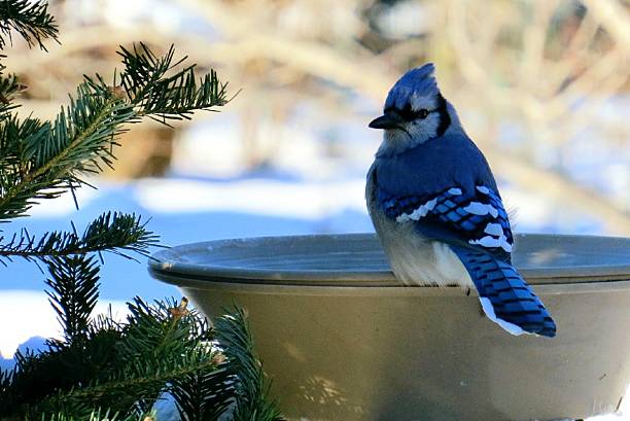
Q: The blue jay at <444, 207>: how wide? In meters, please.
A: roughly 0.11 m
